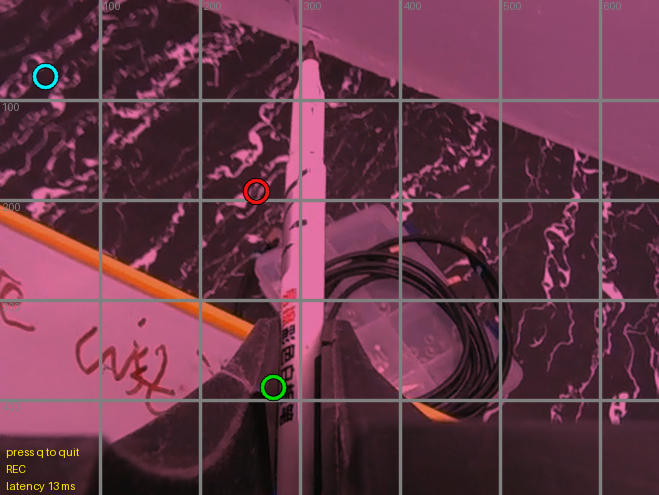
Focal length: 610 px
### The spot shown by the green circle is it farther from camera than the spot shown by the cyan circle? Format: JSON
{"result": false}

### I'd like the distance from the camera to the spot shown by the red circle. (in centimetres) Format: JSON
{"result_cm": 61.2}

